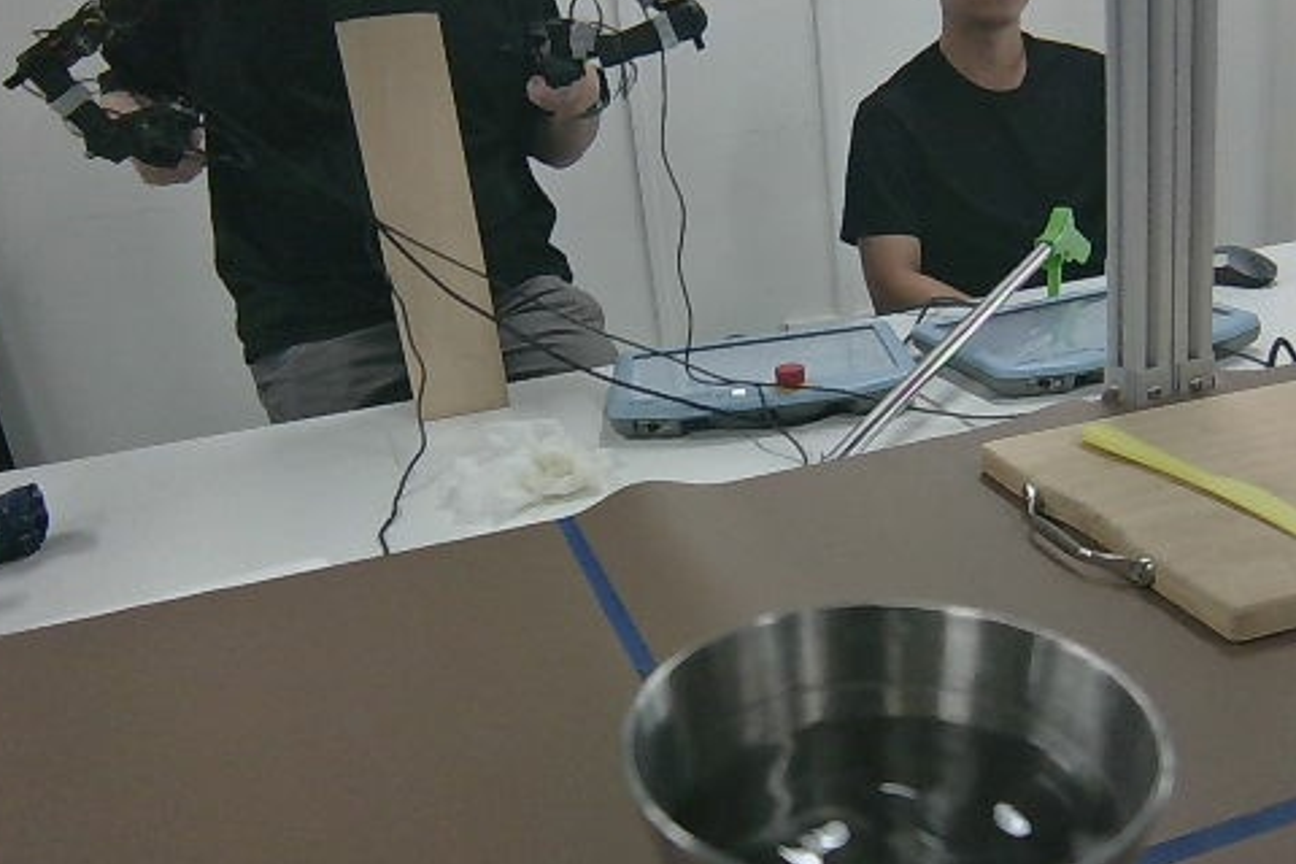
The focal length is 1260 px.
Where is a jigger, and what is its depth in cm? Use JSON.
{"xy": [903, 803], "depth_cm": 13.2}
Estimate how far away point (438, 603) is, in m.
0.638
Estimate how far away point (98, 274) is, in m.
2.279
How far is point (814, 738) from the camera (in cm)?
13.3
